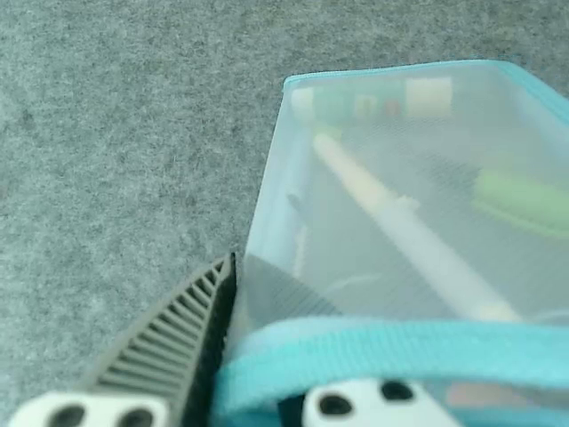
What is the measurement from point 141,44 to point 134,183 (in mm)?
96

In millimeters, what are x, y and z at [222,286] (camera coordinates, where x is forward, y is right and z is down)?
(116, -17, 20)

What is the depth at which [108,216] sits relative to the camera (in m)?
0.231

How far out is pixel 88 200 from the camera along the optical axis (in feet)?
0.765

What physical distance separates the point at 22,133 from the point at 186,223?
0.115m

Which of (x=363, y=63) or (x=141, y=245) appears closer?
(x=141, y=245)

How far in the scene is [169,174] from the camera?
0.784 feet

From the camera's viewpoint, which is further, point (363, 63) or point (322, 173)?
point (363, 63)

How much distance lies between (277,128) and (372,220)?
8.5cm

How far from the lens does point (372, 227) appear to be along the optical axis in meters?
0.208

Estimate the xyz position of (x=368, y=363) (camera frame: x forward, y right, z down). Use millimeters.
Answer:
(77, 16, 28)

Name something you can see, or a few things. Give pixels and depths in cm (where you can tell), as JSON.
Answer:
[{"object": "translucent pouch", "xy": [356, 143], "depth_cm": 23.2}, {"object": "white pen", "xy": [400, 233]}]

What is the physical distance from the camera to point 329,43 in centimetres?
26.9

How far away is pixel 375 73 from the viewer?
261mm

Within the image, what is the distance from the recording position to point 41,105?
0.815ft

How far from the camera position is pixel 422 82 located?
0.841 ft

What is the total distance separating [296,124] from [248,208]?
6.1 cm

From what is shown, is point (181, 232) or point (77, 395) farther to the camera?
point (181, 232)
